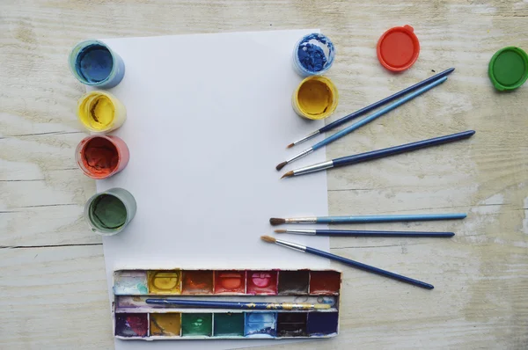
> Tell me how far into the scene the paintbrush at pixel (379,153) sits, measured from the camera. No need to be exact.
48 cm
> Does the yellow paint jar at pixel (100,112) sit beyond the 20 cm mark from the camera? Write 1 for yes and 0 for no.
1
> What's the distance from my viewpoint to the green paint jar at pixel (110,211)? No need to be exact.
47 cm
